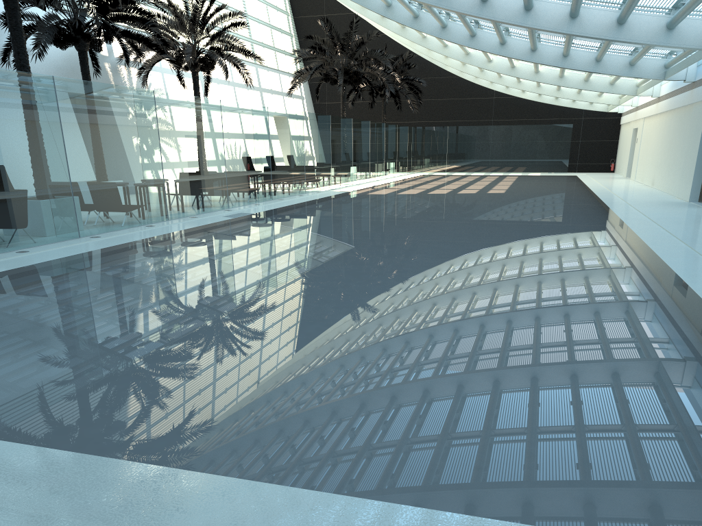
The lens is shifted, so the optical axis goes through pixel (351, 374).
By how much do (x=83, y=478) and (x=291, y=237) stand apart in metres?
8.62

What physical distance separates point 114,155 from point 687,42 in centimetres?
1167

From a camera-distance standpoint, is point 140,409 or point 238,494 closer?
point 238,494

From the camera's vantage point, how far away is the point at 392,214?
581 inches

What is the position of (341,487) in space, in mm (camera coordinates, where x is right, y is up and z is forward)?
(-48, -550, 2886)

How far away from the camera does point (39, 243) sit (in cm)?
995

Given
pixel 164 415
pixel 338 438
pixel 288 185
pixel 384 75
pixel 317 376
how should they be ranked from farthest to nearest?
pixel 384 75 → pixel 288 185 → pixel 317 376 → pixel 164 415 → pixel 338 438

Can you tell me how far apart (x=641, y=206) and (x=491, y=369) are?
44.8 ft

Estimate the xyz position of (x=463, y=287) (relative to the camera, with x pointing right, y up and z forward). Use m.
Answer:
(1.30, 1.00, 6.96)

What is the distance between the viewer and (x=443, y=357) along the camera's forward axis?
15.3 feet

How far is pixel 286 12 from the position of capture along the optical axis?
3645cm

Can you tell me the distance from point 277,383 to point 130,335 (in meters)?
1.86

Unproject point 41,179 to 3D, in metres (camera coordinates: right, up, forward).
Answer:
(-5.11, 3.21, 9.86)

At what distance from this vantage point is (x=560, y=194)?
66.0 feet

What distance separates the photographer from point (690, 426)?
3.49m

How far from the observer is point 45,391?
4072 mm

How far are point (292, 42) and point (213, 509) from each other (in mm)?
40158

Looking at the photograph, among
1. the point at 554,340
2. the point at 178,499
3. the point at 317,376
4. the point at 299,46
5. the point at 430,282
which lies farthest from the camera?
the point at 299,46

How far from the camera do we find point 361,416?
3.66 m

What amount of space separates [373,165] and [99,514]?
28.5 metres

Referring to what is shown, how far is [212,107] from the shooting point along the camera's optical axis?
48.0 feet

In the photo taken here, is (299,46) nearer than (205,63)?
No

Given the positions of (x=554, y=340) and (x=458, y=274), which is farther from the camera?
(x=458, y=274)
